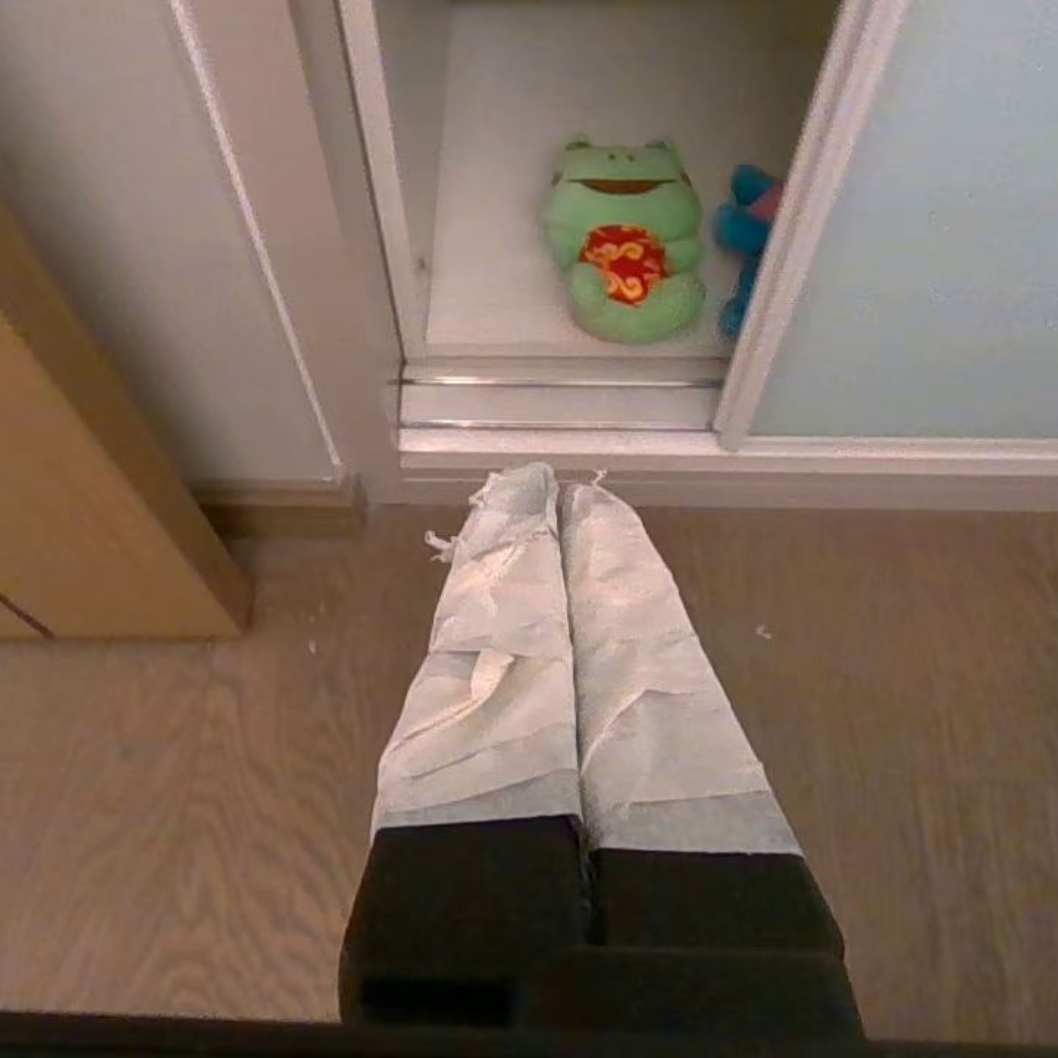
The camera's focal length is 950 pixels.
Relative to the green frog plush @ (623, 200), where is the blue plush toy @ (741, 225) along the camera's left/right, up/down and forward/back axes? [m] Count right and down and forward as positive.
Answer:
(0.100, 0.013, 0.020)
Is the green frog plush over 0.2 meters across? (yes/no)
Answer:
no
